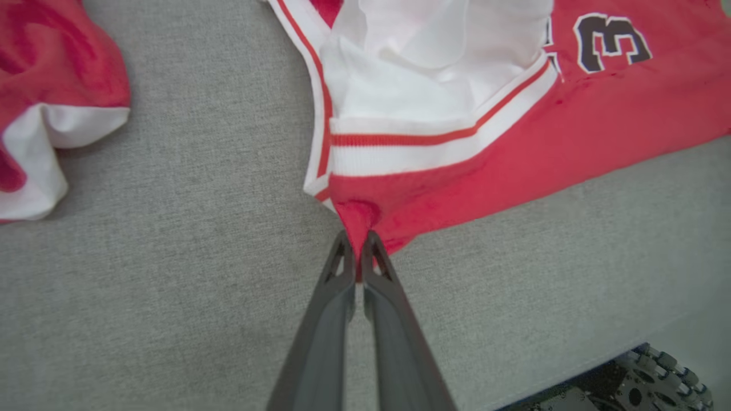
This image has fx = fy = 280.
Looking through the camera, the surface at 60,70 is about 11 centimeters away.
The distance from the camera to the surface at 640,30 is 20 centimeters.
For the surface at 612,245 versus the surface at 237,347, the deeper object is the surface at 612,245.
